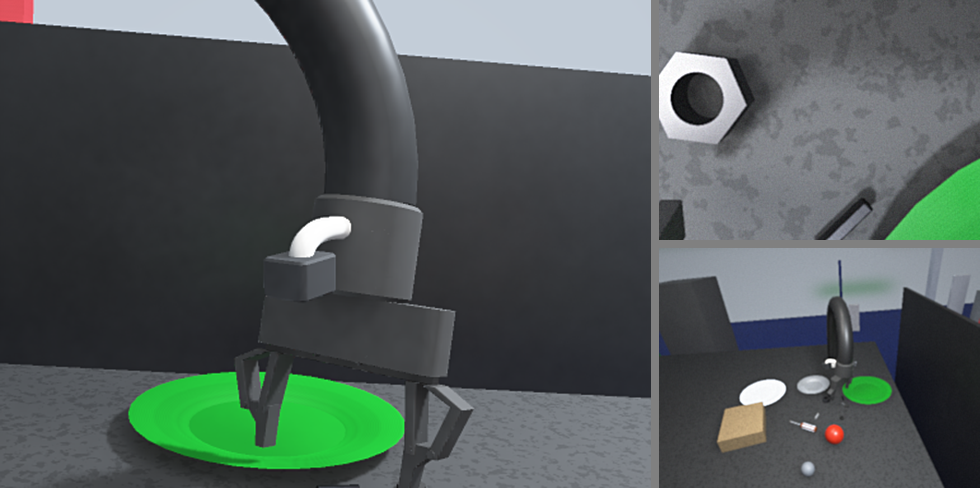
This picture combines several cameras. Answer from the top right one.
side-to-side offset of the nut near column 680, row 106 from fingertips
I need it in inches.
2.4 in left

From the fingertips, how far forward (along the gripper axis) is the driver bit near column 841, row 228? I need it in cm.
about 1.7 cm

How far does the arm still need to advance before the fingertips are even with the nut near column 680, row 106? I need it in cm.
about 2.5 cm

